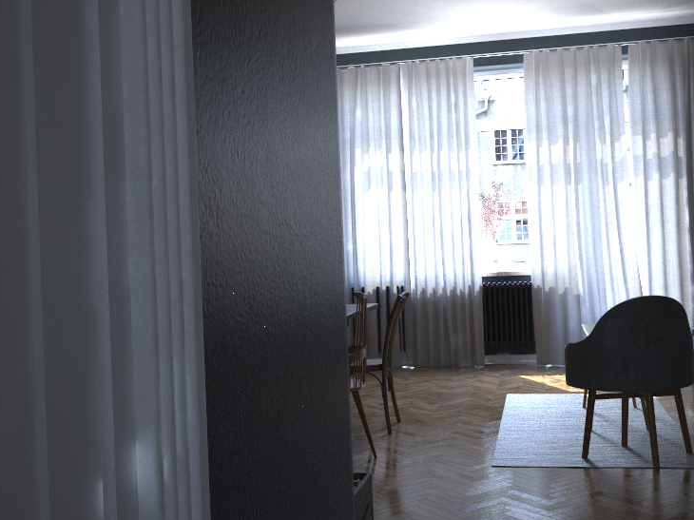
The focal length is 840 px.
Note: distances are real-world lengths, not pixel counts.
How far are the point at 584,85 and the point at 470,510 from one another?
16.0 ft

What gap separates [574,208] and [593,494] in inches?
163

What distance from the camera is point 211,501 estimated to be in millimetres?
1313

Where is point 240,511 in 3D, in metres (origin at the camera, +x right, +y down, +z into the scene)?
(-0.18, 0.42, 1.44)

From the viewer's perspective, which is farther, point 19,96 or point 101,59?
point 101,59

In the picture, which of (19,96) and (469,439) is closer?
(19,96)

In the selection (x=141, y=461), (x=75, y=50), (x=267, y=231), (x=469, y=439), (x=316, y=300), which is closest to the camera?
(x=75, y=50)

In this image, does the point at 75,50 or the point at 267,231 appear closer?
the point at 75,50

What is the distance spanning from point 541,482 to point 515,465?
306 mm

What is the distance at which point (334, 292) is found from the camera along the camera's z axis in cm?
213

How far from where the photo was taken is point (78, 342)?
998 mm

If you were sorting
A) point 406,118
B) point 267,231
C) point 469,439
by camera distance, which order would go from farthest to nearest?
point 406,118, point 469,439, point 267,231

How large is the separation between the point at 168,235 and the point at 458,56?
6761mm

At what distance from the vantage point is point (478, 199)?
752 cm

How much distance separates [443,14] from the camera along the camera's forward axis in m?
6.90

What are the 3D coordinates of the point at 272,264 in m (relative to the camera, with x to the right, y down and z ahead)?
(-0.14, 0.01, 1.65)

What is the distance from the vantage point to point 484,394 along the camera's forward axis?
612 cm

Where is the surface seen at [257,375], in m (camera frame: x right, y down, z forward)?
(-0.16, 0.21, 1.54)

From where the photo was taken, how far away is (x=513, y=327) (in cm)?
759

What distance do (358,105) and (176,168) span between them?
6.80 meters

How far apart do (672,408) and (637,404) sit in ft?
0.76

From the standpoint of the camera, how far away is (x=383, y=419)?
17.6ft

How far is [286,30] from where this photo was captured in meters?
1.80
